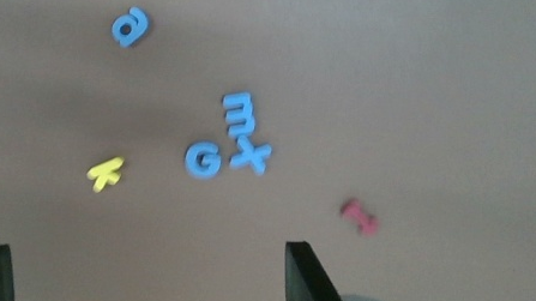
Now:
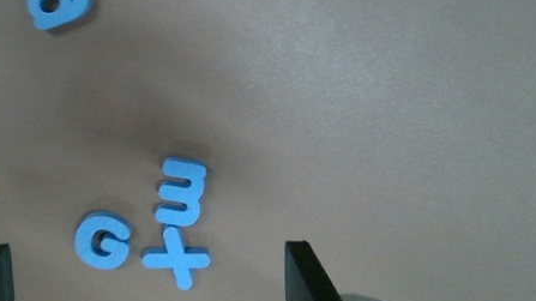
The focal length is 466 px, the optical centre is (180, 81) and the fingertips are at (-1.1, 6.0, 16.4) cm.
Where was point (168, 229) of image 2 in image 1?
[240, 137]
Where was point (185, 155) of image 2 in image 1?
[235, 90]
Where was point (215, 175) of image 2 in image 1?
[257, 97]
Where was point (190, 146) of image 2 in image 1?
[236, 84]
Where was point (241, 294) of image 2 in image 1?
[298, 163]
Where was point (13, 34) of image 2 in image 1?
[110, 55]
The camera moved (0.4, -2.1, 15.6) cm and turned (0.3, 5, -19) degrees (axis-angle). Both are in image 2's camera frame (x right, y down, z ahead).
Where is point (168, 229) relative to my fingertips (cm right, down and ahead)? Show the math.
In image 1: (240, 137)
Lens distortion: small
Corrected for the turn = (240, 137) rotated by (-0.3, -5, 19) degrees = (178, 149)
Shift in y = 149 − 229 = -80 px
Pixels from centre = 149 − 81 = 68 px
Depth = (focal length × move down − pixels from centre × move ahead) ÷ shift = (466 × (-2.1) − 68 × 15.6) ÷ (-80) = (-978.6 − 1060.8) ÷ (-80) = -2039.4 ÷ (-80) = 25.5 cm
Right of the camera = (x − centre x) × depth ÷ focal length = (168 − 180) × 25.5 ÷ 466 = -0.7 cm
Down from the camera = (y − centre y) × depth ÷ focal length = (229 − 81) × 25.5 ÷ 466 = 8.1 cm
Offset = (right, down, depth) − fingertips = (-0.7, 8.1, 25.5) − (-1.1, 6.0, 16.4) = (0.4, 2.1, 9.1) cm
Is that point where the fingertips would close? no
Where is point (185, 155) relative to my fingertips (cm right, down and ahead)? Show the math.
In image 1: (235, 90)
Lens distortion: small
Corrected for the turn = (235, 90) rotated by (-0.3, -5, 19) degrees = (189, 103)
Shift in y = 103 − 155 = -52 px
Pixels from centre = 103 − 81 = 22 px
Depth = (focal length × move down − pixels from centre × move ahead) ÷ shift = (466 × (-2.1) − 22 × 15.6) ÷ (-52) = (-978.6 − 343.2) ÷ (-52) = -1321.8 ÷ (-52) = 25.4 cm
Right of the camera = (x − centre x) × depth ÷ focal length = (185 − 180) × 25.4 ÷ 466 = 0.3 cm
Down from the camera = (y − centre y) × depth ÷ focal length = (155 − 81) × 25.4 ÷ 466 = 4.0 cm
Offset = (right, down, depth) − fingertips = (0.3, 4.0, 25.4) − (-1.1, 6.0, 16.4) = (1.4, -2.0, 9.0) cm
Is that point where the fingertips would close? no
